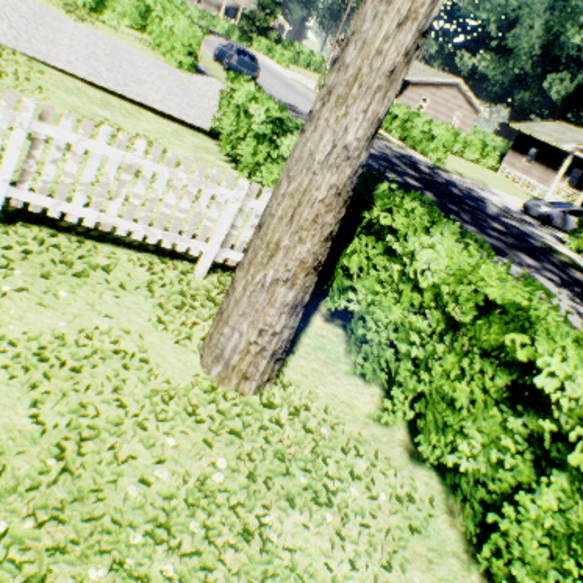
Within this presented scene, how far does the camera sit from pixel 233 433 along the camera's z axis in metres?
4.76

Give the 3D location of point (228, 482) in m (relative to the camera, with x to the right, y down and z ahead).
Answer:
(-0.48, 1.51, 4.32)

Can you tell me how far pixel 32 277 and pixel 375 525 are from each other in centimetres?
414

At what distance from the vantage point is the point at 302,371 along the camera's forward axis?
6.04 metres

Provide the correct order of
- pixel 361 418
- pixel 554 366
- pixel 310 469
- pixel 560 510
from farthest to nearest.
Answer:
pixel 361 418 → pixel 310 469 → pixel 560 510 → pixel 554 366

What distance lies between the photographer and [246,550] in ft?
12.6

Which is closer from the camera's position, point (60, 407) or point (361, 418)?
point (60, 407)

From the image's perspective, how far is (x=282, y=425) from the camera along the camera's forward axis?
5.06m

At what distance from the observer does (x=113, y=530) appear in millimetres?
3563

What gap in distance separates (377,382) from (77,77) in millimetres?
11250

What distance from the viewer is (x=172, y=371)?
16.9 feet

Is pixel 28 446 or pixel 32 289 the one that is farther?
pixel 32 289

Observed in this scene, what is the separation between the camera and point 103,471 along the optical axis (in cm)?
386

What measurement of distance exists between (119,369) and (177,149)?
799 cm

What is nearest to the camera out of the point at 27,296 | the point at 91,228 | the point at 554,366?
the point at 554,366

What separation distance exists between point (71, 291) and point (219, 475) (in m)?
2.61

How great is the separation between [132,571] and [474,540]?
2.74m

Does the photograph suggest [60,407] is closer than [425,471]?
Yes

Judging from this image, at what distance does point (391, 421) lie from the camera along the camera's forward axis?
5403mm

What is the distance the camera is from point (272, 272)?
4.69 m

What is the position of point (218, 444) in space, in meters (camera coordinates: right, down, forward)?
(-0.61, 1.30, 4.60)

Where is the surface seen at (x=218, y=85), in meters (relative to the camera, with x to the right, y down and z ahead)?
(-3.38, -9.69, 22.68)

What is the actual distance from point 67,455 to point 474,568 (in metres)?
3.47
